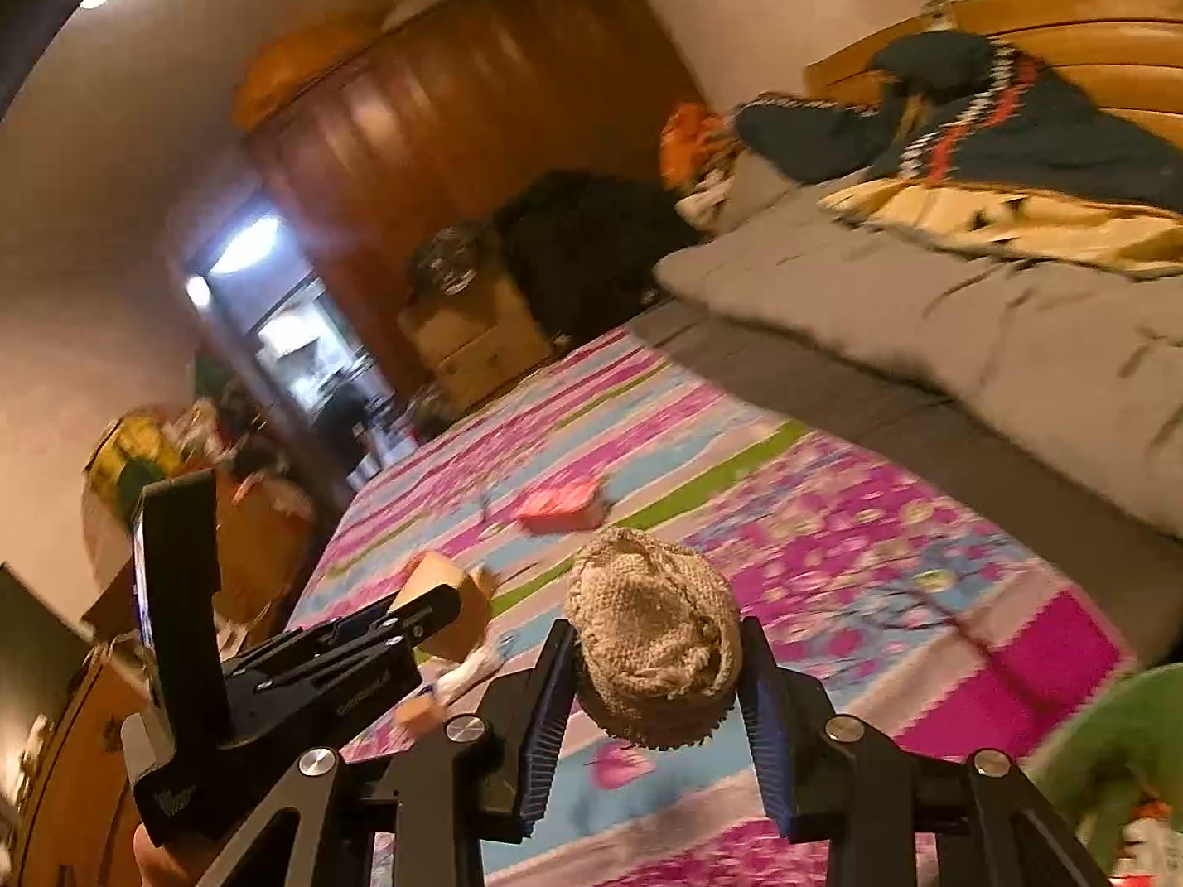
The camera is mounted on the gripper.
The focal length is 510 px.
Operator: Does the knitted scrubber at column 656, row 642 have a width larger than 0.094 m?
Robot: nope
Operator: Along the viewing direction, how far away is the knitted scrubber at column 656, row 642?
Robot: 10.8 cm.
